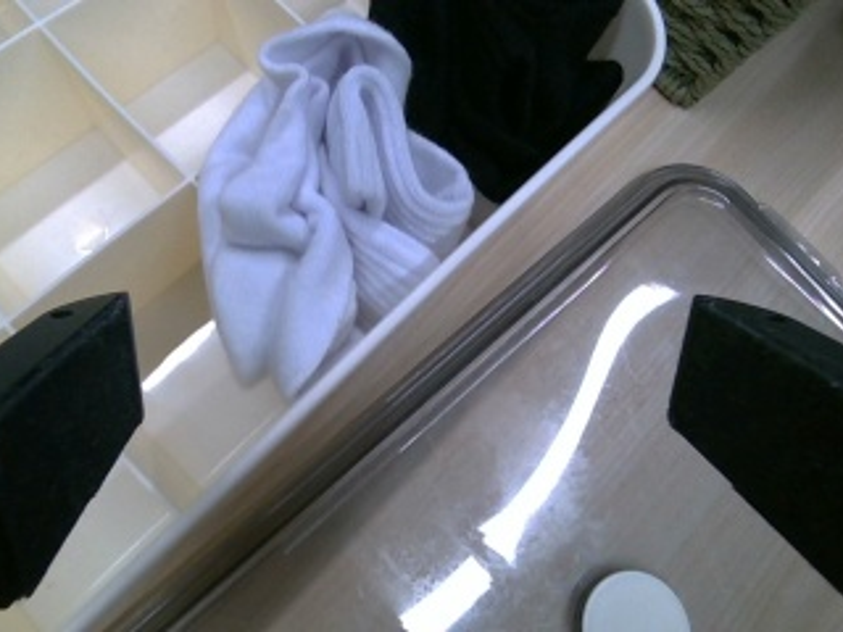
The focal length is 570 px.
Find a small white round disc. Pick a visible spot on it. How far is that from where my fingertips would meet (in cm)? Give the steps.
Where the fingertips would meet: at (417, 326), depth ≈ 11.2 cm
Small white round disc: at (630, 604), depth ≈ 17.9 cm
Ahead = object depth − fingertip depth = 17.9 − 11.2 = 6.7 cm
Right of the fingertips ≈ 7.3 cm
Down from the fingertips ≈ 8.9 cm
Distance = √(ahead² + right² + down²) = √(6.7² + 7.3² + 8.9²) = 13.3 cm
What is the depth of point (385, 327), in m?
0.117
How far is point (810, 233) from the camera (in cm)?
22.8
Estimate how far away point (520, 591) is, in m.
0.181
